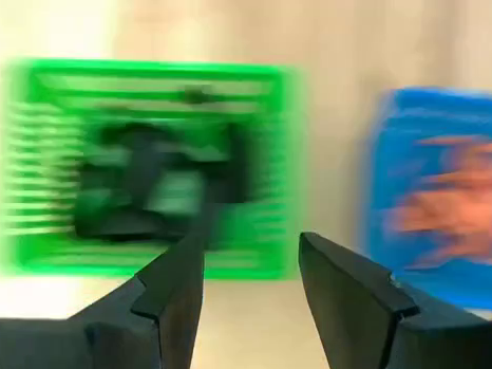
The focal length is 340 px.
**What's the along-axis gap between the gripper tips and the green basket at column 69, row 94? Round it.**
11 centimeters

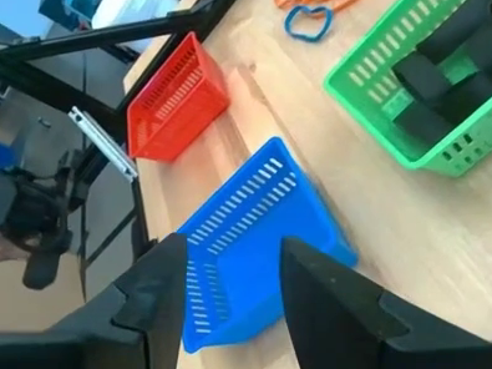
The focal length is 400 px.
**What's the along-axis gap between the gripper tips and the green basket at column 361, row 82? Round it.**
22 centimeters

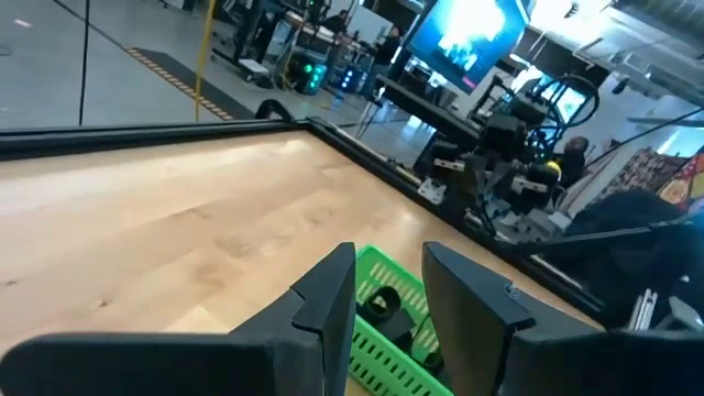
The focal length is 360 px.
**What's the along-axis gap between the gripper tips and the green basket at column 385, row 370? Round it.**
11 centimeters

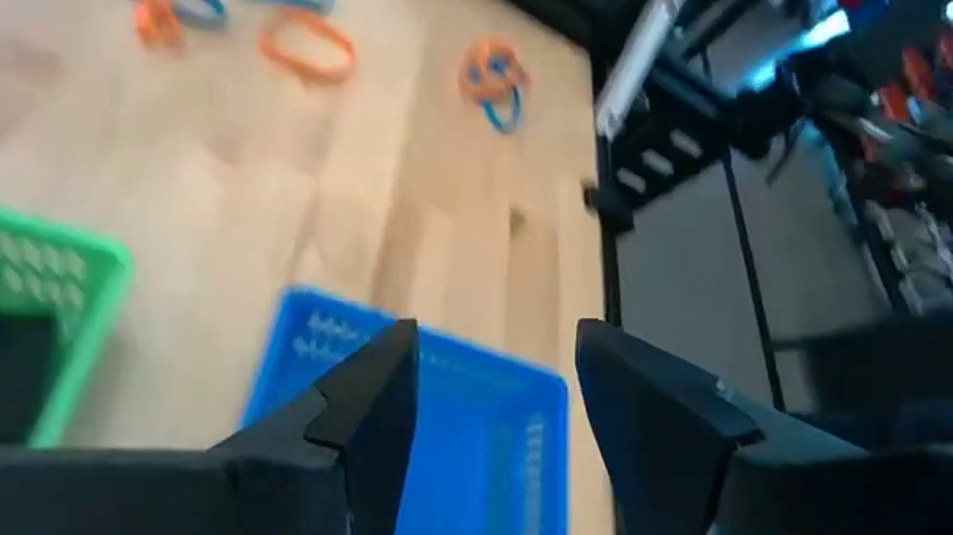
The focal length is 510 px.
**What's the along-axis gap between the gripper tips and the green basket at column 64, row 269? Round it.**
8 centimeters

